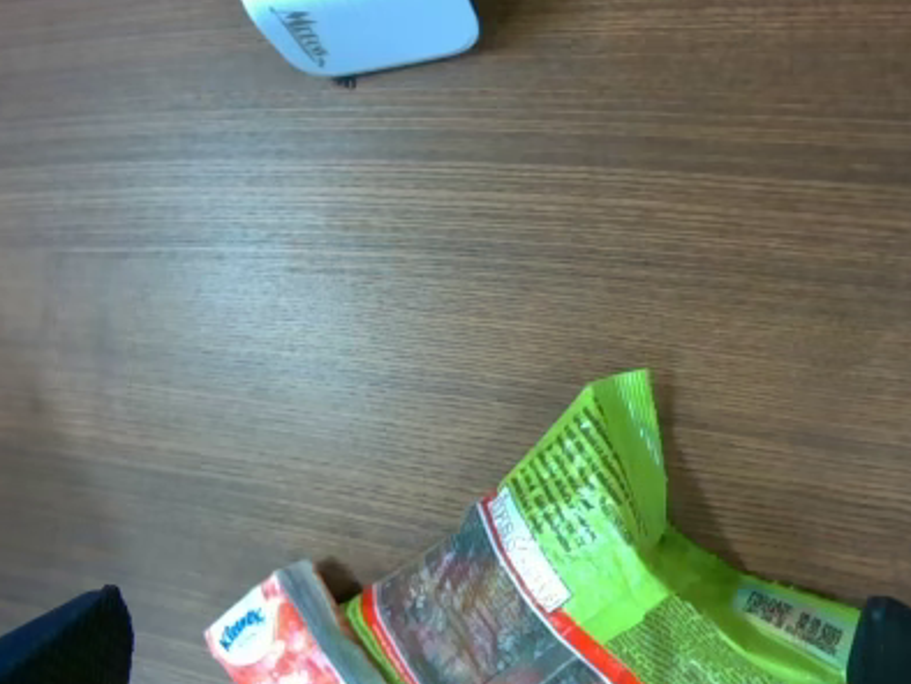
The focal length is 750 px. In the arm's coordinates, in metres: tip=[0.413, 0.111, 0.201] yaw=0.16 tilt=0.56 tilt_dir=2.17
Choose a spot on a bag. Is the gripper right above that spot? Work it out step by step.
Bag: pixel (581, 650)
Where the gripper would land: (617, 491)
Gap right in the picture ~ -0.013 m
Gap up in the picture ~ -0.055 m
Picture right, in the arm's axes = (cos(yaw), sin(yaw)) = (cos(0.16), sin(0.16)) = (0.987, 0.159)
Picture up, in the arm's axes = (-sin(yaw), cos(yaw)) = (-0.159, 0.987)
Move = gap right * picture right + gap up * picture up = -0.013 * (0.987, 0.159) + (-0.055) * (-0.159, 0.987) = (-0.004, -0.056) m
Goal = tip + move = (0.413, 0.111) + (-0.004, -0.056) = (0.409, 0.055) m
Length of the move = sqrt((-0.004)**2 + (-0.056)**2) = 0.056 m
Lined up (within 0.02 m)? 0.056 >= 0.02, so no
